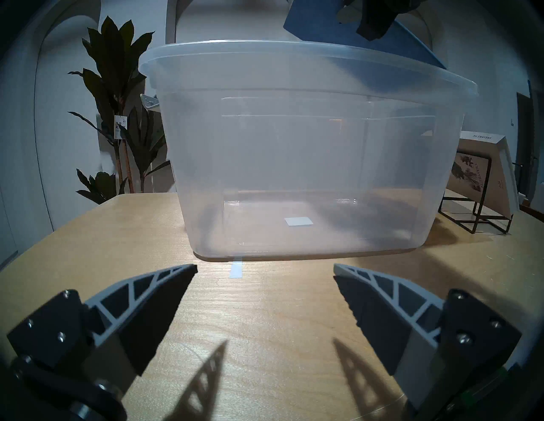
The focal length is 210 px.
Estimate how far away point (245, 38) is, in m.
1.261
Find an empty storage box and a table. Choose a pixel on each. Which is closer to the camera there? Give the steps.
Empty storage box: at (293, 146), depth ~ 20.8 cm
Table: at (265, 323), depth ~ 17.2 cm
Comparison: 17.2 < 20.8
Closer: table
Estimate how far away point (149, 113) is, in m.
1.087
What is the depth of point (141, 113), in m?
1.156
